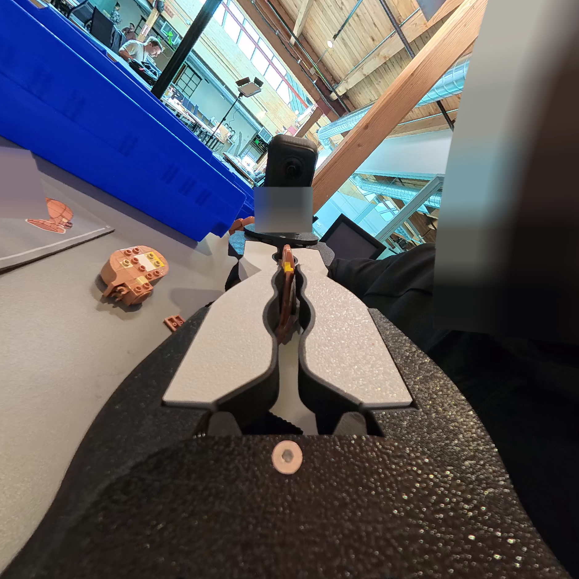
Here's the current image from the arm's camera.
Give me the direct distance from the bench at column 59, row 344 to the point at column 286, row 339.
9.8 inches
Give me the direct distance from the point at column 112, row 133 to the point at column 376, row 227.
192.1 inches
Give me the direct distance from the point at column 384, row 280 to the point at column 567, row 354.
9.0 inches
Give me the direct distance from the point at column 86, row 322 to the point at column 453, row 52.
89.7 inches
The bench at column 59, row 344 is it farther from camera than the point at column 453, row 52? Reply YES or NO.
NO
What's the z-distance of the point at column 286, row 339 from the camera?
13.7 inches
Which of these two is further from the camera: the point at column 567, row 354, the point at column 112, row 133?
The point at column 112, row 133
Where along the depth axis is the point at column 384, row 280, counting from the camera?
15.6 inches
